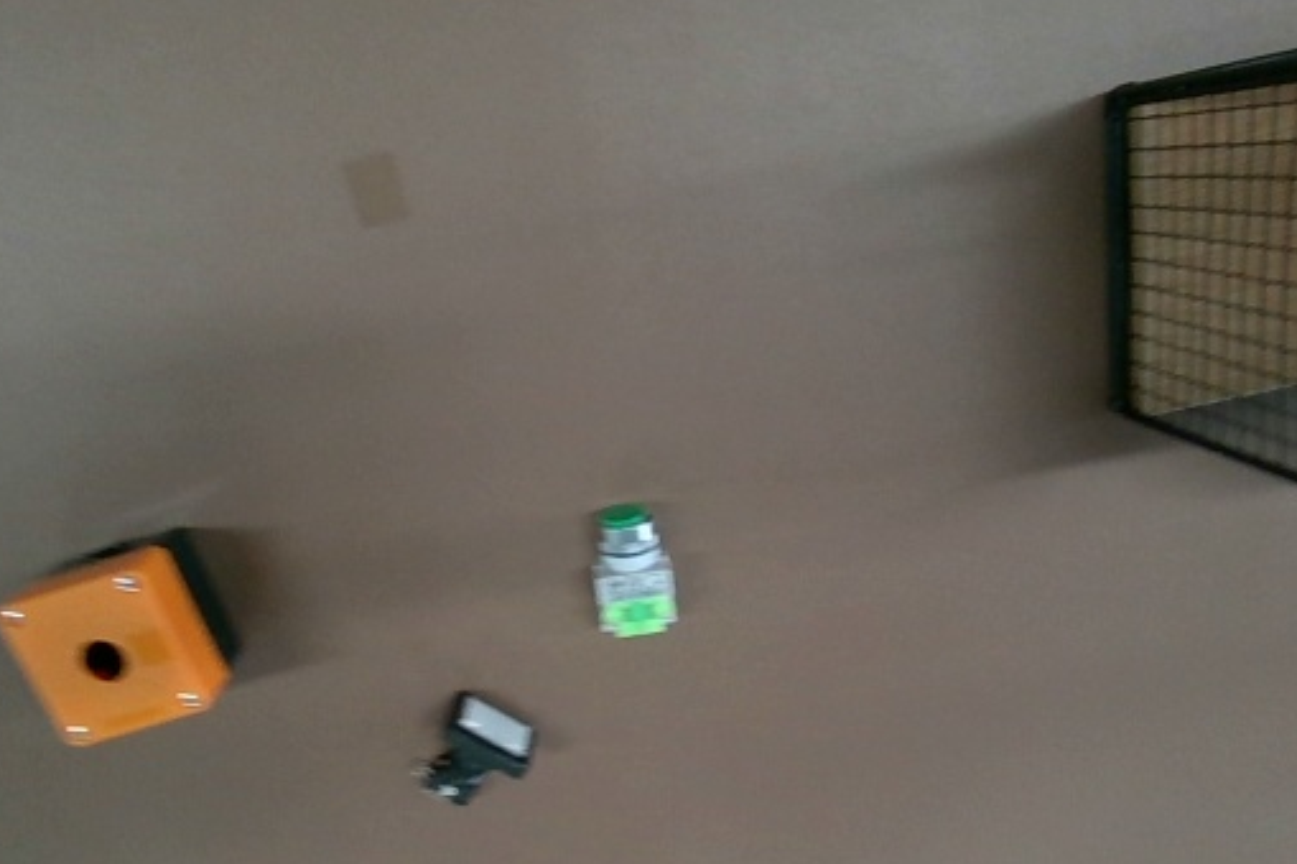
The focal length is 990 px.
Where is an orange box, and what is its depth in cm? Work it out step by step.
Position in the image: (118, 640)
Opposite edges: (88, 564), (148, 724)
Size in the image = √((148 - 88)² + (724 - 564)²) = 171 px
Actual size ≈ 8.1 cm
Depth = focal length × actual size / size in the image = 990 × 8.1 / 171 = 46.9 cm
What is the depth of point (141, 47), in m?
0.42
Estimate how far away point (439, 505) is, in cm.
51.0
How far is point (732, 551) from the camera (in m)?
0.53
